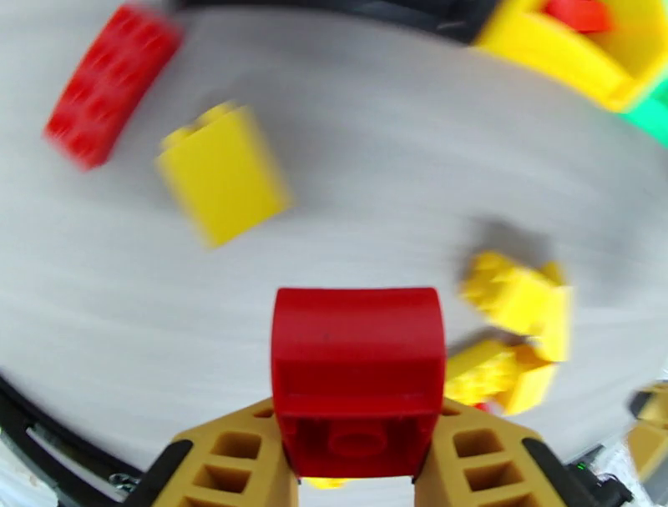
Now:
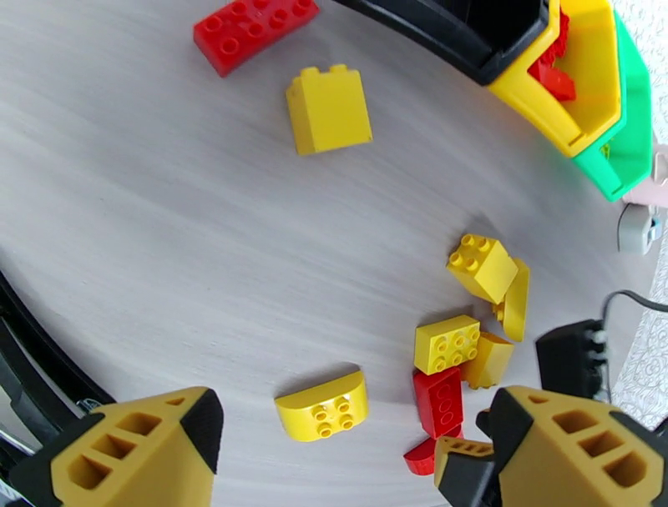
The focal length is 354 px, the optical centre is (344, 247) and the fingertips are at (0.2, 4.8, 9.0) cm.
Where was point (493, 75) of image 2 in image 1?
[475, 25]
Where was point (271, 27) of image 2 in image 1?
[123, 86]
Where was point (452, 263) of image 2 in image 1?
[460, 295]
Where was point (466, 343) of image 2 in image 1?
[489, 378]
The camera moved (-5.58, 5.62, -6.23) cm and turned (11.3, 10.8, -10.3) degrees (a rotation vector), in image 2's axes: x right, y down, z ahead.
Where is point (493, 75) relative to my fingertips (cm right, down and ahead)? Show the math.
Match in image 1: (475, 25)
Lens distortion: too large to triangulate
Depth by eye ≈ 19.2 cm
Right of the camera ≈ 9.7 cm
Down from the camera ≈ -11.2 cm
Offset = (right, down, depth) - fingertips = (9.7, -11.2, 19.2) - (0.2, 4.8, 9.0) = (9.5, -16.0, 10.2) cm
Between the fingers? no
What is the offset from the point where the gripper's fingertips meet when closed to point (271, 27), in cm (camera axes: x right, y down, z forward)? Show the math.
Match in image 1: (123, 86)
Lens distortion: too large to triangulate
Depth by eye ≈ 15.3 cm
Right of the camera ≈ -3.8 cm
Down from the camera ≈ -11.5 cm
Offset = (right, down, depth) - fingertips = (-3.8, -11.5, 15.3) - (0.2, 4.8, 9.0) = (-4.0, -16.3, 6.3) cm
Between the fingers? no
